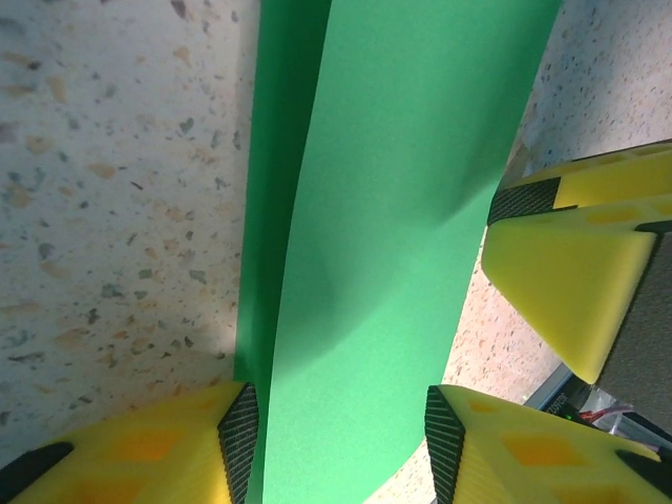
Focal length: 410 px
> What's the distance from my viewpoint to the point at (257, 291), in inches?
roughly 3.5 in
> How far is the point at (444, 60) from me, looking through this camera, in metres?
roughly 0.102 m
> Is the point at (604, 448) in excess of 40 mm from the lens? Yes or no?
yes
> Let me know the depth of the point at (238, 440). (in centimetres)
roughly 8.0 cm
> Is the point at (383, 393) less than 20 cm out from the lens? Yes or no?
yes
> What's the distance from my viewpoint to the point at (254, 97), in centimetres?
roughly 7.1 cm
